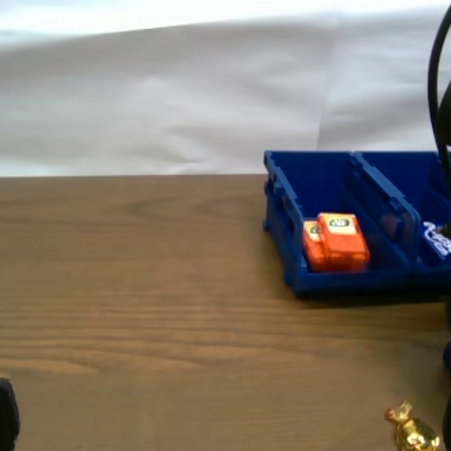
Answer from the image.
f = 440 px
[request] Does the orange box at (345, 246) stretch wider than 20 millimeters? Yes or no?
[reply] yes
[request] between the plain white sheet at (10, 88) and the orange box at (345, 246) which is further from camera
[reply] the plain white sheet
